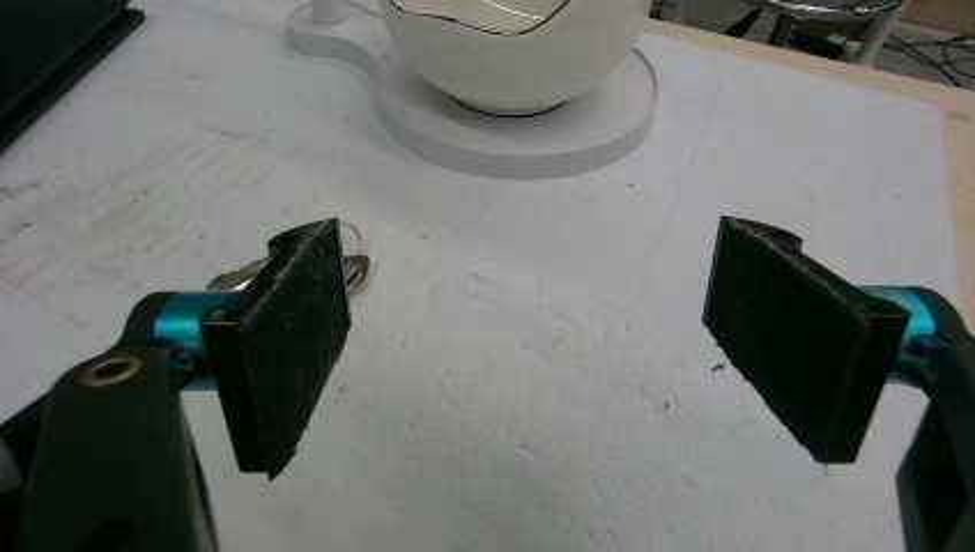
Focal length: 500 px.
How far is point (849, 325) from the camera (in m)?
0.07
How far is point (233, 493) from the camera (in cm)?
15.4
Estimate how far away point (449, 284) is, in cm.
20.8
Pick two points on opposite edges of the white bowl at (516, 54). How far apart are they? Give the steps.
Real size ≈ 10.4 cm
Edges: (405, 57), (624, 57)
Size in the image = 624 − 405 = 219 px
